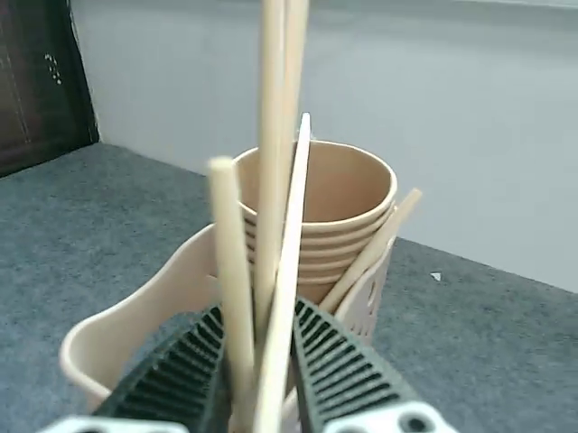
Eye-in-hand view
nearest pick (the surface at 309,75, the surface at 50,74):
The surface at 309,75
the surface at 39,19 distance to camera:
22 inches
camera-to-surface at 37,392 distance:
11 inches
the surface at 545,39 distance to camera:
13 inches
